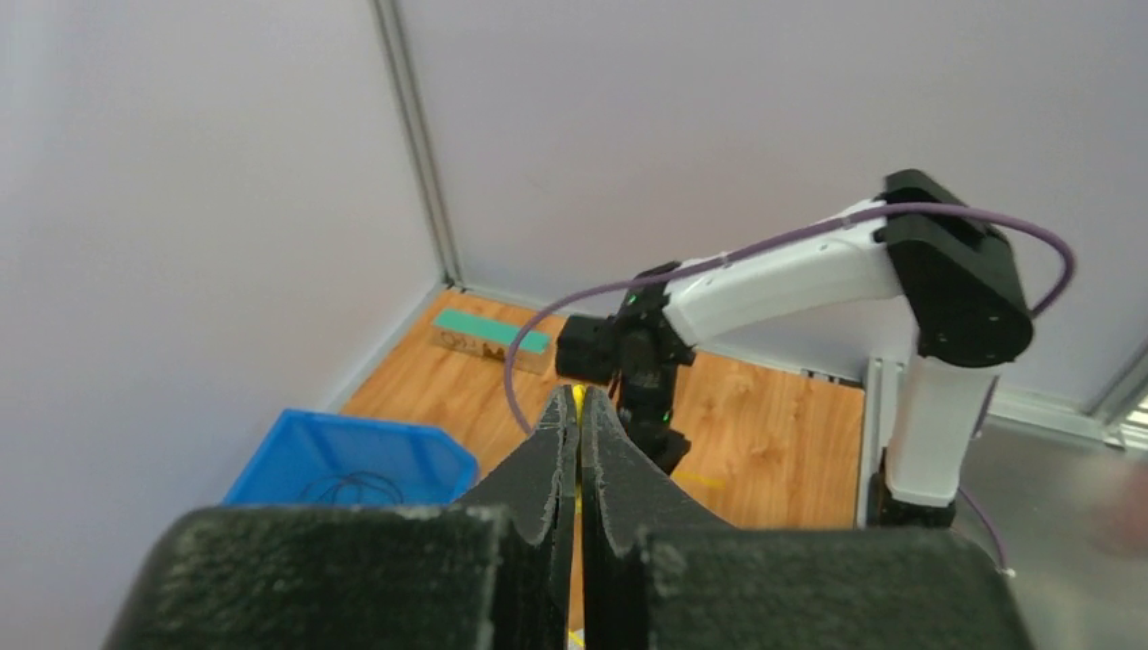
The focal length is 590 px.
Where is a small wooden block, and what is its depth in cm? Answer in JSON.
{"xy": [475, 335], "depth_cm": 89.4}
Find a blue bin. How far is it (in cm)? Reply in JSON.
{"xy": [332, 459], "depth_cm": 75.8}
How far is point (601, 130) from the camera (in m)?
0.805
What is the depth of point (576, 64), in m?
0.758
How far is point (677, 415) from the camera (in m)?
0.824
